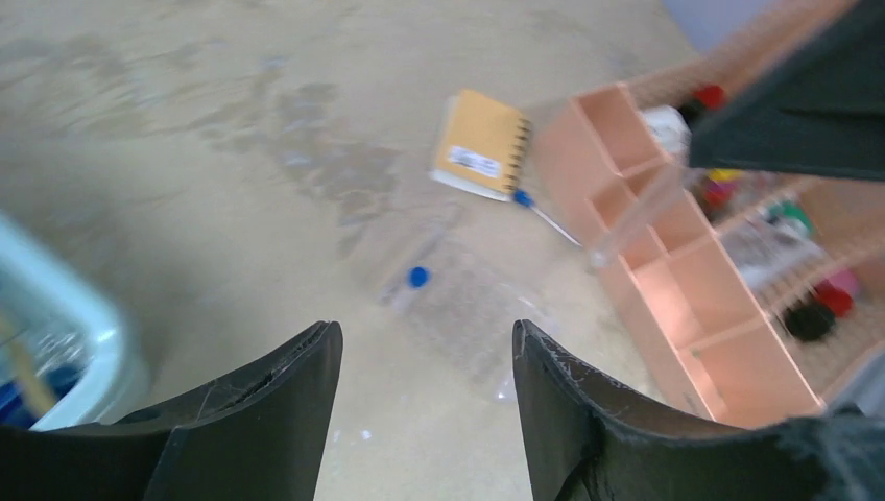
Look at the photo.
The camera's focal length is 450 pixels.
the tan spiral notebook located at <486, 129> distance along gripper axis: 31 cm.
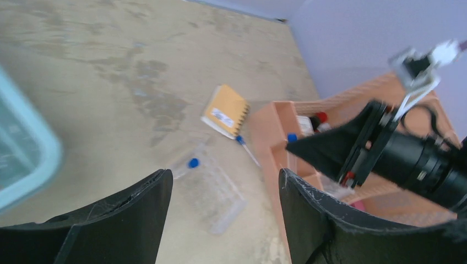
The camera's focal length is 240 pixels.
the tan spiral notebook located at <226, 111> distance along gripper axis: 29 cm.
